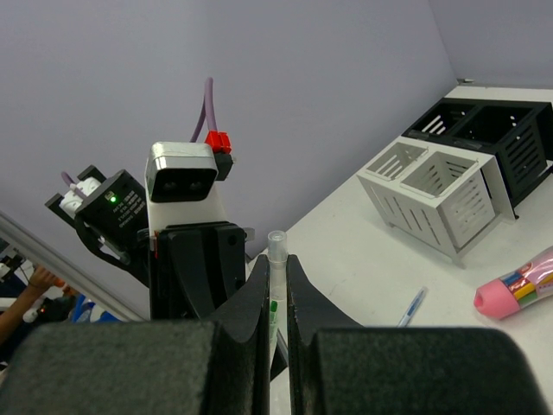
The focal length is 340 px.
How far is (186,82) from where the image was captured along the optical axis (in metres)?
0.698

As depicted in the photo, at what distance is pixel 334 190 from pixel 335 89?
0.793 feet

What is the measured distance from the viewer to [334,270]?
64.6 centimetres

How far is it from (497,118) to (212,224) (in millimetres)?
486

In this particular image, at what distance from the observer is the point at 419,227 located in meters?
0.519

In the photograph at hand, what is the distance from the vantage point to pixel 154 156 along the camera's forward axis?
21.5cm

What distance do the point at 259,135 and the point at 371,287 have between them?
0.425 metres

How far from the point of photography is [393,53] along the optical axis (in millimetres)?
825

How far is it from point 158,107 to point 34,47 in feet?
0.741

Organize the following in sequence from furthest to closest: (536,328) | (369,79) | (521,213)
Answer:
(369,79), (521,213), (536,328)

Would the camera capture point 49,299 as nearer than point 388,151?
No

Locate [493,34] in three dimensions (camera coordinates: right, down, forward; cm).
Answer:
(45.6, -38.7, 72.7)

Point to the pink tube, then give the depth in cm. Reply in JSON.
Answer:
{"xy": [518, 290], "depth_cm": 39.2}

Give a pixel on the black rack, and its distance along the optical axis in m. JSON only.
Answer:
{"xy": [492, 130], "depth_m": 0.527}

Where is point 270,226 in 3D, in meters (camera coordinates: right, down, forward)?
(-0.034, 0.034, 0.873)

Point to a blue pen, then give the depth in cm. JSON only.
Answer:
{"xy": [413, 307], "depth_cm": 49.3}

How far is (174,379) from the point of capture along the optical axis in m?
0.031

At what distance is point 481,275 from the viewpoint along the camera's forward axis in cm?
46.9

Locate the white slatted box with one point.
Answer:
[441,194]

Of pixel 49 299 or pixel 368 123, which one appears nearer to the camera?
pixel 368 123

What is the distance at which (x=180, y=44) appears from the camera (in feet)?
2.203
